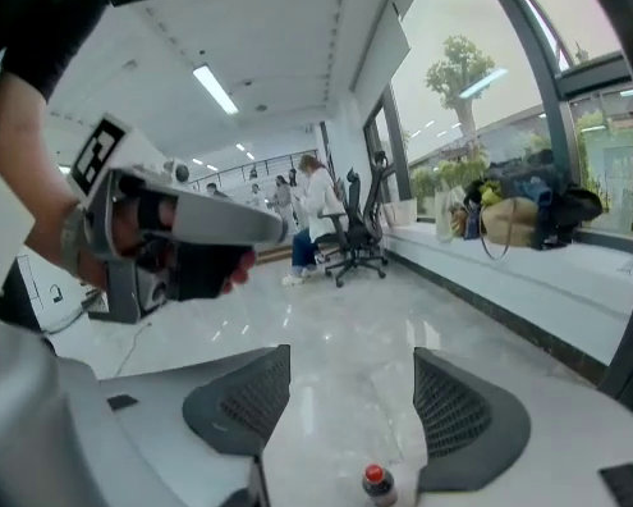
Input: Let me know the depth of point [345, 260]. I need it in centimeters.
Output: 198.7
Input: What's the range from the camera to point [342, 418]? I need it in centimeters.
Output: 54.7
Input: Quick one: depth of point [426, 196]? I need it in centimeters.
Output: 166.1
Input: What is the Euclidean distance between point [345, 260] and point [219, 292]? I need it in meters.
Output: 1.848
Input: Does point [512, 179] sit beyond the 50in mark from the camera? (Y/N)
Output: N
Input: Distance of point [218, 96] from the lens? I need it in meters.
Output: 2.149
